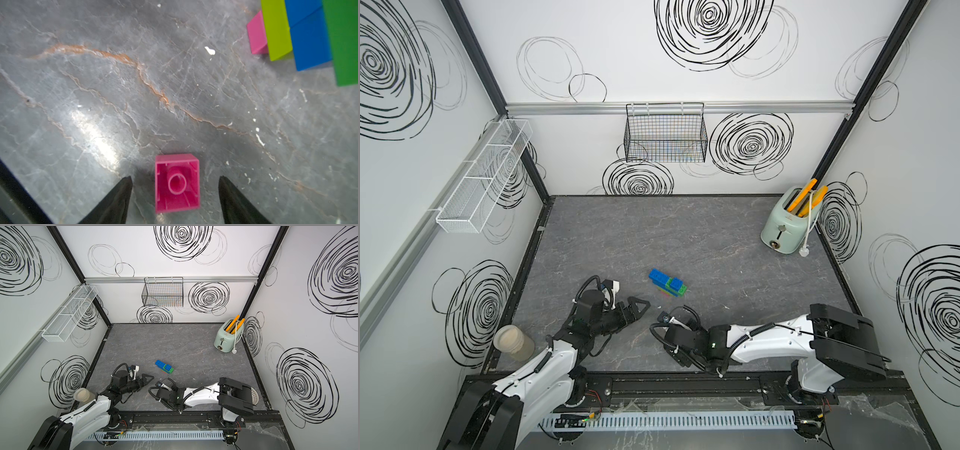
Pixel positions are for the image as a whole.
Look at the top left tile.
**Question:** Sideways, where's the loose pink brick at (177, 183) compared to the fingertips? Report lengths in centimeters. Digits only. Use signs: + is right.
**Answer:** 0.1

**Question:** I'd like the distance from the camera to the loose pink brick at (177, 183). Report lengths in centimeters. Digits only.
**Answer:** 9.4

